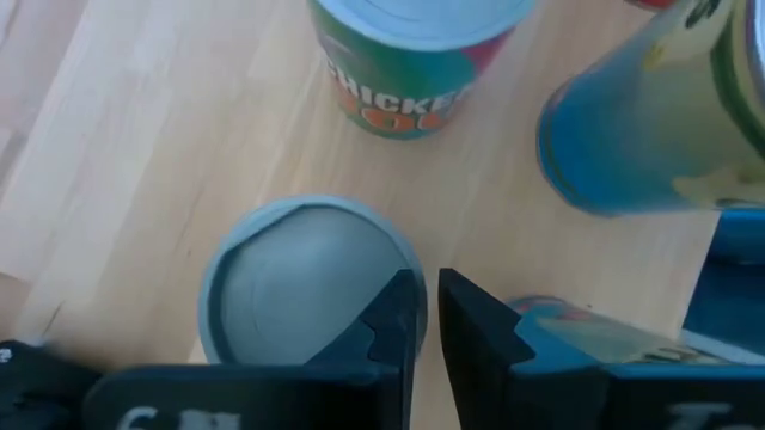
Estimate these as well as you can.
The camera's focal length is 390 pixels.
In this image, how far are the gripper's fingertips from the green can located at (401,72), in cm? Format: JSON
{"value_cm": 5.8}
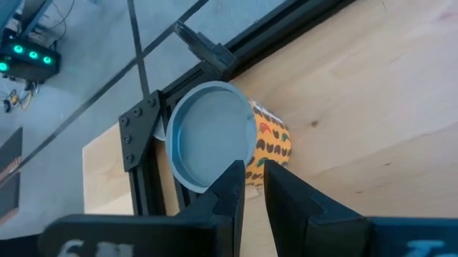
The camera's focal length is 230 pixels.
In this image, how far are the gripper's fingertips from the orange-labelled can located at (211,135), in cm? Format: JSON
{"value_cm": 4.1}
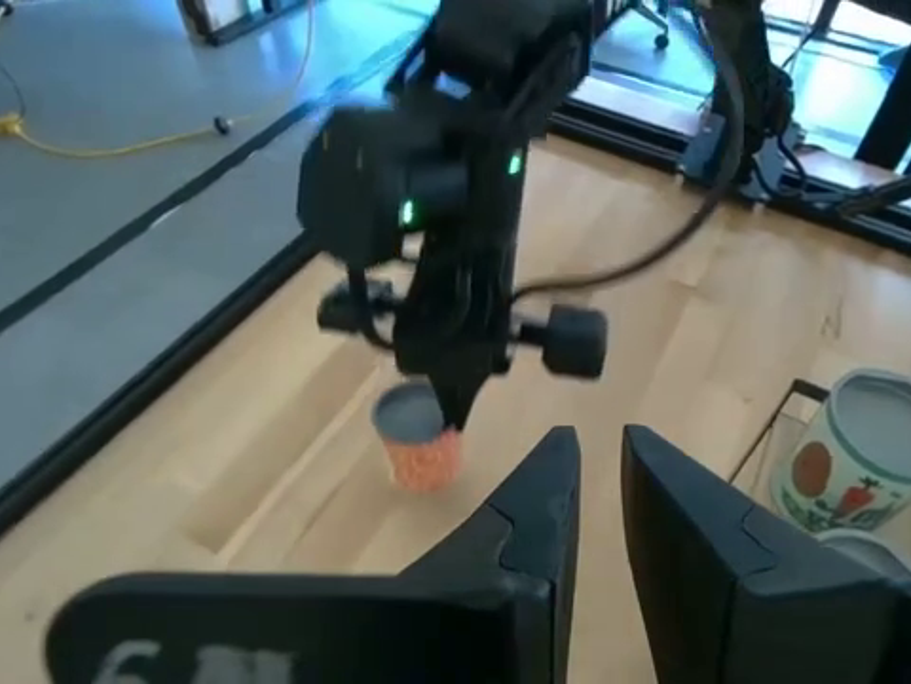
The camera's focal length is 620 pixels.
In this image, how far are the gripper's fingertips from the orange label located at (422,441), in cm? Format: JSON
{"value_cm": 35.0}
